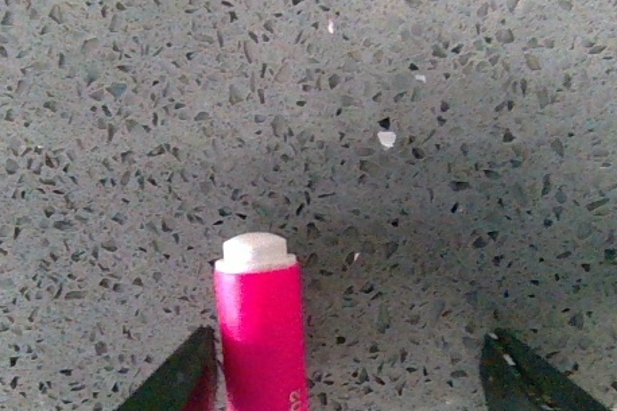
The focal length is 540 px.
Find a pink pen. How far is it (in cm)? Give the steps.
Position in the image: (257, 276)
Endpoints: (227, 391), (306, 386)
Apparent size = √((306 - 227)² + (391 - 386)²) = 79 px
Actual size ≈ 1.5 cm
Depth = focal length × actual size / apparent size = 540 × 1.5 / 79 = 10.3 cm
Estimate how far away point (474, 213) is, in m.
0.101
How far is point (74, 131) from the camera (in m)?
0.109
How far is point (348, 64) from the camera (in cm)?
10.2
